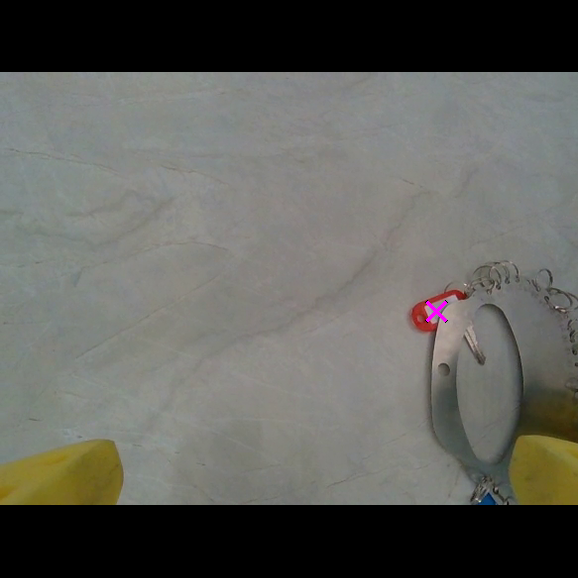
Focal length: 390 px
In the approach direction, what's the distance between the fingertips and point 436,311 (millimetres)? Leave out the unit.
191
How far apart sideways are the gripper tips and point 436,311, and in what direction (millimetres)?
right by 92
